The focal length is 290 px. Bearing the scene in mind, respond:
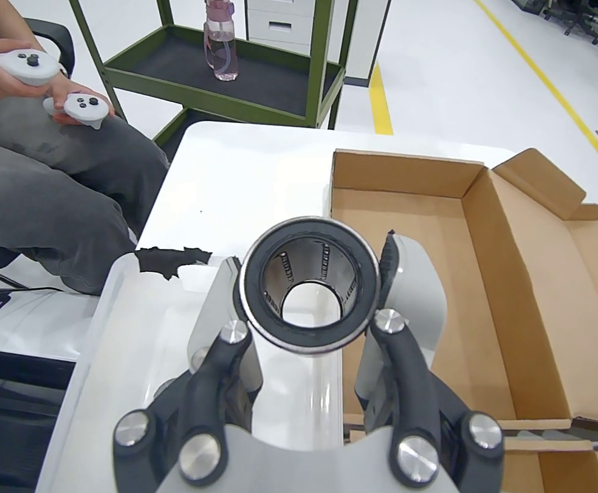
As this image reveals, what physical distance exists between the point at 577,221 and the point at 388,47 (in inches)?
86.89

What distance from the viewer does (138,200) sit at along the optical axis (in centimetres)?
63.9

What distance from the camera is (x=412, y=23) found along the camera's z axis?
94.73 inches

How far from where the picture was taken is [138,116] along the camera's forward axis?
1.50 meters

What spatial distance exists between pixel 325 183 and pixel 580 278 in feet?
1.30

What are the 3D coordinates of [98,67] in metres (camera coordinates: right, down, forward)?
(-0.589, -0.525, 0.868)

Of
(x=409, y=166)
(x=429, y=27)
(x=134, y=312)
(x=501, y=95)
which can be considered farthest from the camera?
(x=429, y=27)

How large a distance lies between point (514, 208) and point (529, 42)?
339.0 cm

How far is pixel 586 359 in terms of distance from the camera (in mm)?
258

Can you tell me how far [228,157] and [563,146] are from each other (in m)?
2.06

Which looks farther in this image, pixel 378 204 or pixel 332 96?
pixel 332 96

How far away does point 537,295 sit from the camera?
0.27 metres

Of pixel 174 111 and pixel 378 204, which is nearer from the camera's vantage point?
pixel 378 204

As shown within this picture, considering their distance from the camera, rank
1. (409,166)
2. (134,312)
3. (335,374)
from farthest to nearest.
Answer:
1. (409,166)
2. (134,312)
3. (335,374)

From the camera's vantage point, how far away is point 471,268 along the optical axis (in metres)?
0.36

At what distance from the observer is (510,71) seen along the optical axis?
80.72 inches

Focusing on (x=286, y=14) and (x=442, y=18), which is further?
(x=442, y=18)

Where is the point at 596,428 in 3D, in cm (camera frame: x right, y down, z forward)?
(24.9, 15.3, 19.9)

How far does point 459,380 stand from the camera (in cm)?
28.9

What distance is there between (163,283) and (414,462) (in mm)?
310

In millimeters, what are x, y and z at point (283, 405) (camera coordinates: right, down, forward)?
(-17, 159, 283)

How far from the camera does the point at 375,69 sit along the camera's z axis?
6.203 ft

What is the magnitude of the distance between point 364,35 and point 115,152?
162.2 centimetres
